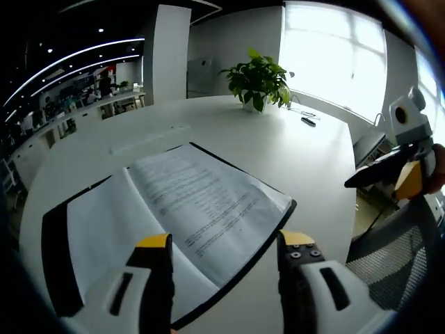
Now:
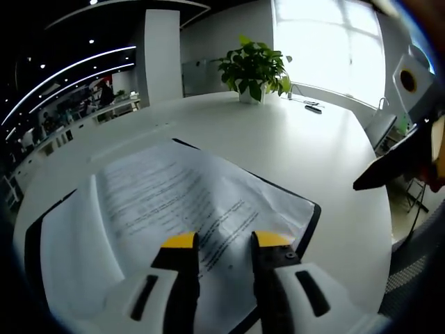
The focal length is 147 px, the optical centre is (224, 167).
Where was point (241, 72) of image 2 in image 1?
[247, 84]
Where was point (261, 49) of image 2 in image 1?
[267, 64]
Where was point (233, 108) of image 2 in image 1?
[238, 115]
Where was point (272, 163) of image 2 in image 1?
[267, 169]
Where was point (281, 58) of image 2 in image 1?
[284, 73]
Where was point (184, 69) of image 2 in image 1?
[189, 66]
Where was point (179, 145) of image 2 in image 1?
[196, 149]
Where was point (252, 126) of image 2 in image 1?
[253, 137]
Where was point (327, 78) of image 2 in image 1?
[328, 89]
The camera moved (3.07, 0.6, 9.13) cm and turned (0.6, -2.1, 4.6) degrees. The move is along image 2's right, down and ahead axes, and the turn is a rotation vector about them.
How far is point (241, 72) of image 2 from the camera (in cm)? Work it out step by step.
In image 1: (247, 84)
Lens distortion: too large to triangulate
Depth ≈ 57.9 cm
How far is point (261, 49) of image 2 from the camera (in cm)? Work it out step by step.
In image 1: (267, 64)
Lens distortion: too large to triangulate
Depth ≈ 52.2 cm
